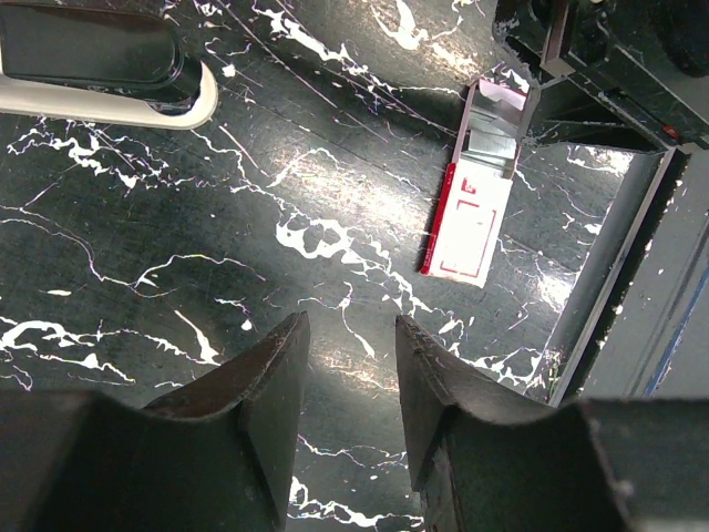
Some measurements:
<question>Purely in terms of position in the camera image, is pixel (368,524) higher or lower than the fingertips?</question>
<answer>In the camera image, pixel (368,524) appears lower than the fingertips.</answer>
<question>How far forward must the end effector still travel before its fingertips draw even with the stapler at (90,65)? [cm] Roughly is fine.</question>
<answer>Around 8 centimetres forward.</answer>
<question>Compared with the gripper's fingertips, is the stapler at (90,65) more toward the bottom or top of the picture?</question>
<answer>The stapler at (90,65) is closer to the top edge than the gripper's fingertips.</answer>
